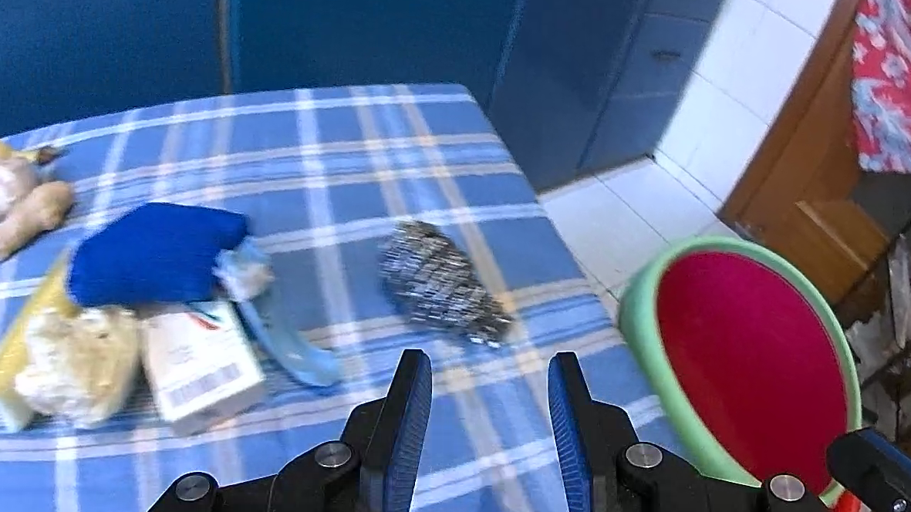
To centre the pale blue tube by trimming the frame, which side should I trim, left or right?
Answer:
right
If the image were flipped only top to bottom, which side of the pale blue tube would the steel wool scourer be on, right or left?
Answer:
right
Does the white carton @ x=199, y=368 come after or before the image centre in a left-to-right scan?
Answer:
before
Suppose a camera move to centre the white carton @ x=199, y=368 is too small. Which side of centre will the white carton @ x=199, y=368 still be on, left or right?
Answer:
left
